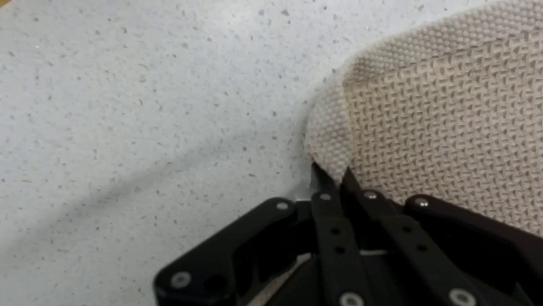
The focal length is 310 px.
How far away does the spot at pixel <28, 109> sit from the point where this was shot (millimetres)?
186 millimetres, roughly.

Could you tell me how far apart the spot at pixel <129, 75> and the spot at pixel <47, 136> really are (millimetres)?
Estimated: 68 millimetres.

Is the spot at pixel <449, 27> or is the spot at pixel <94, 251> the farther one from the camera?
That would be the spot at pixel <94, 251>.

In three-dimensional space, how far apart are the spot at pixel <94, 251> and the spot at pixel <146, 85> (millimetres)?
Close to 118 millimetres.

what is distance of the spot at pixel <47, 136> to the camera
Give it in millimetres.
Its depth is about 189 millimetres.

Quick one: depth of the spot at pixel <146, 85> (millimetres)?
Its depth is about 174 millimetres.

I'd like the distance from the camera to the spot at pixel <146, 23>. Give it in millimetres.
It's 166 millimetres away.

